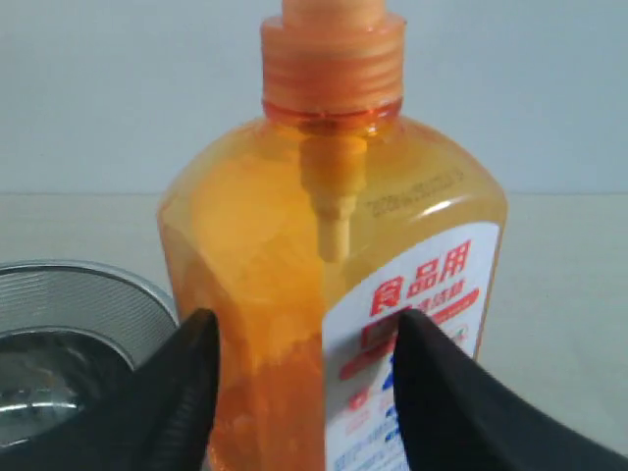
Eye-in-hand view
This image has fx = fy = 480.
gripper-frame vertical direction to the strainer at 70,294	Down
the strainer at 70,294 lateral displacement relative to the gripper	Left: 14.1 cm
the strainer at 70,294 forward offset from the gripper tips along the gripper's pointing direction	15.5 cm
